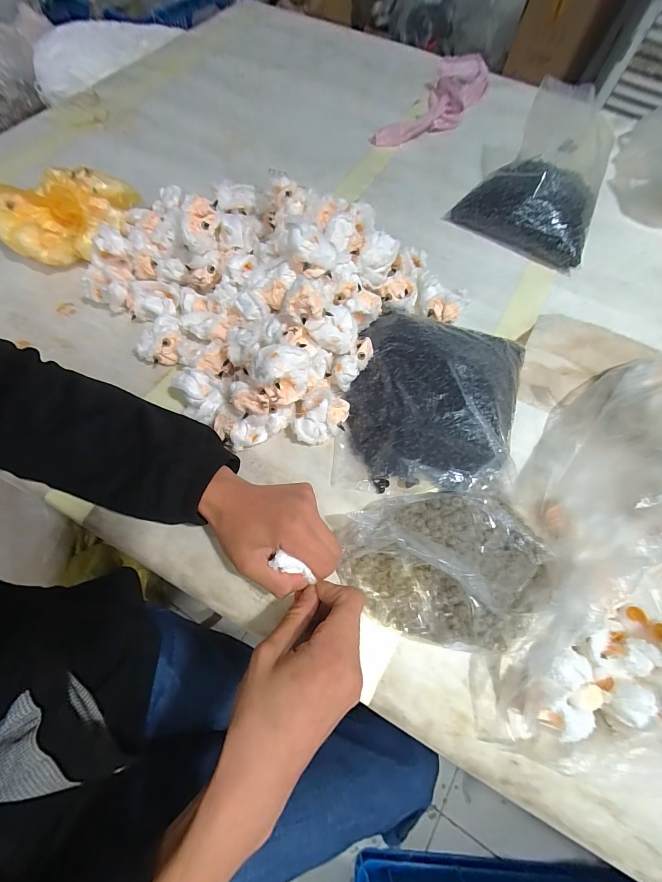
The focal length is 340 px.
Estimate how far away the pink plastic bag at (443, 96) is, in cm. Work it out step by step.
Edges: (479, 55), (393, 147)
Physical size: about 23.1 cm
Apparent size = sqrt((479 - 393)^2 + (147 - 55)^2) = 126 px
Depth = focal length * physical size / apparent size = 340 * 23.1 / 126 = 62.3 cm
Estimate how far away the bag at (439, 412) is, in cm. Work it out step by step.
Edges: (417, 316), (380, 493)
Physical size: about 20.1 cm
Apparent size = sqrt((417 - 380)^2 + (493 - 316)^2) = 181 px
Depth = focal length * physical size / apparent size = 340 * 20.1 / 181 = 37.8 cm
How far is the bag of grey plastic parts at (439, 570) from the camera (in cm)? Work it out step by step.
Edges: (337, 570), (542, 570)
Physical size: about 18.4 cm
Apparent size = 542 - 337 = 205 px
Depth = focal length * physical size / apparent size = 340 * 18.4 / 205 = 30.5 cm
